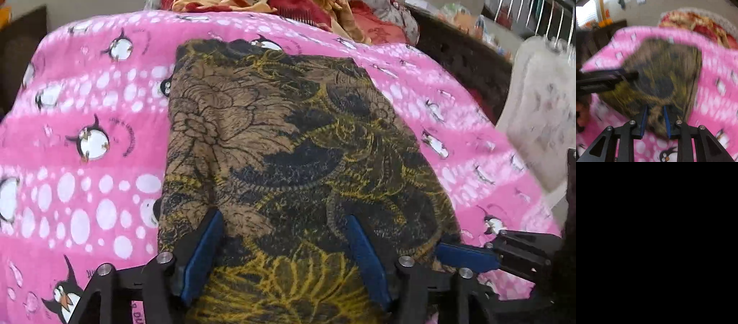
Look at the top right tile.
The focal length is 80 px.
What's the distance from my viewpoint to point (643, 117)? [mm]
81 millimeters
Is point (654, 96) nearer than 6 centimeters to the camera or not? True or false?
False
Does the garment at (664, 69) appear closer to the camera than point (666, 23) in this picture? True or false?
True
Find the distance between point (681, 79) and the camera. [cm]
16.1 centimeters
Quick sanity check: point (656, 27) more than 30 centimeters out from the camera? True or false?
True
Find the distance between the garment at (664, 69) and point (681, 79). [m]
0.047 meters
